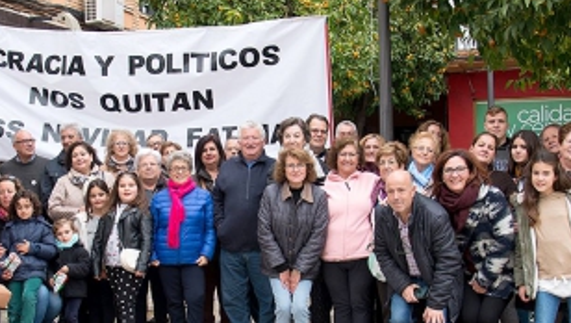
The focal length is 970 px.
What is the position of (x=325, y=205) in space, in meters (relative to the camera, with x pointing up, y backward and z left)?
(-0.32, -7.00, -0.29)

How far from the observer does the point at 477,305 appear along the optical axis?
6.41 m

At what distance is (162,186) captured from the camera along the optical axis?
25.8 feet

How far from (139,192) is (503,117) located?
2.91m

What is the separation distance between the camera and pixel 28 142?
331 inches

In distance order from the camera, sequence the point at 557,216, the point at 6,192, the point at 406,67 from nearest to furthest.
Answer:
the point at 557,216
the point at 6,192
the point at 406,67

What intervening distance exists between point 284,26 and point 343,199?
6.25 feet

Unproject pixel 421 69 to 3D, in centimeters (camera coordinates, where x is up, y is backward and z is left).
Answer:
(192, -2048, -286)

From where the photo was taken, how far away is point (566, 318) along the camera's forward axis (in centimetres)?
714

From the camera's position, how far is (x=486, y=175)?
6855mm

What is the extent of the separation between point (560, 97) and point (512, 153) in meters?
15.2

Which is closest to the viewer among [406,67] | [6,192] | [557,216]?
[557,216]

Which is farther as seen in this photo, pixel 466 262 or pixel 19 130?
pixel 19 130

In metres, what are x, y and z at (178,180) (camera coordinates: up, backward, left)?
(-0.15, -7.55, 0.84)

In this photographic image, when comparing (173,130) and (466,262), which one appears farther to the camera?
(173,130)

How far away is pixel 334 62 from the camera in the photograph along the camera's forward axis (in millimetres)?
16406

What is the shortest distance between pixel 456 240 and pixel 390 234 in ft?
1.45

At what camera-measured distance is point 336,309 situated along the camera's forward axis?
7.02 meters

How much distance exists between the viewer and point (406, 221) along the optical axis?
6.43m

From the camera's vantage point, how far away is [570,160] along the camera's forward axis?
649 cm

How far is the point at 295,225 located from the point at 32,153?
286cm

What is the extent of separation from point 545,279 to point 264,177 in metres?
2.31

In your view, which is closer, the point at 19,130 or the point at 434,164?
the point at 434,164
